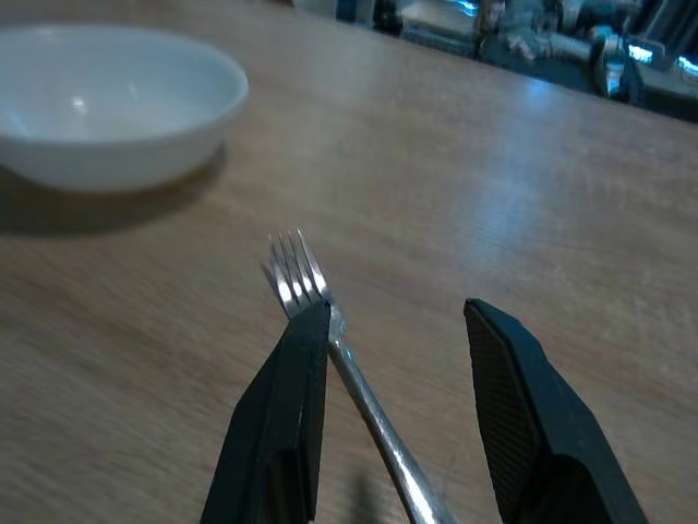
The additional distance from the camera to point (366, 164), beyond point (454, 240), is five centimetres.
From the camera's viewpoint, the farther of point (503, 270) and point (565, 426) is point (503, 270).
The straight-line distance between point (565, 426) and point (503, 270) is seventeen centimetres.
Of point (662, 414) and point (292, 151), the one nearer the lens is point (662, 414).
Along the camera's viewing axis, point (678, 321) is twenty-two centimetres out.
